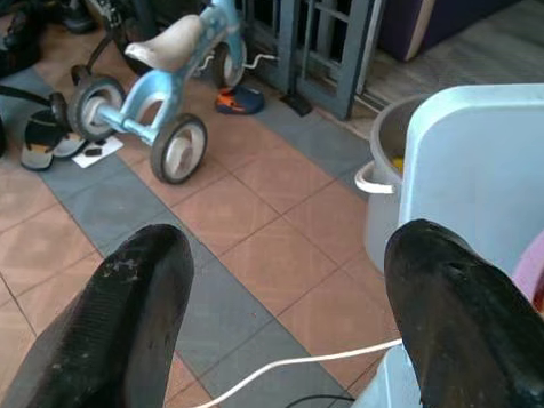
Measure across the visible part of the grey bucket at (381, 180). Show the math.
Real span: about 32.5 cm
Edge pixels: (365, 246), (401, 100)
Apparent span = sqrt((401 - 365)^2 + (246 - 100)^2) = 150 px
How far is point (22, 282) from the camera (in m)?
1.02
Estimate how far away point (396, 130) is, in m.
0.95
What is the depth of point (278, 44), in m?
1.33
